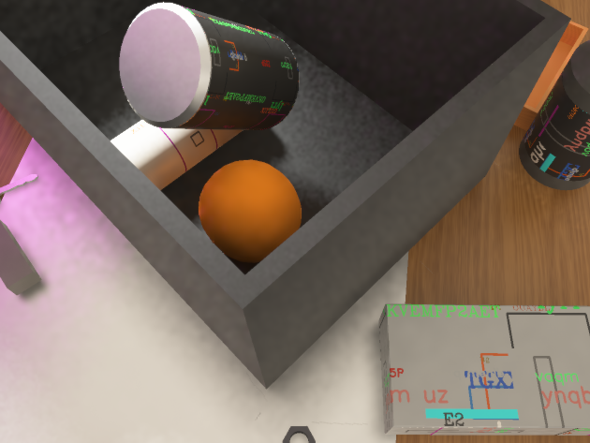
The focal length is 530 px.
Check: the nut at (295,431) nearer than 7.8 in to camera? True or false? False.
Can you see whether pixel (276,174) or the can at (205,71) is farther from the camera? Pixel (276,174) is further away.
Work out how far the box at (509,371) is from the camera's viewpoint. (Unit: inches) Close to 13.5 in.
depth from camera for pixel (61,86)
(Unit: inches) It's 20.1 in away.
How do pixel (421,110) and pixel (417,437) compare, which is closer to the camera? Looks like pixel (417,437).
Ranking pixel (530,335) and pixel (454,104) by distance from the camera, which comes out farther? I think pixel (530,335).
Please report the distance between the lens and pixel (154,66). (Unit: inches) 13.0 in or so.
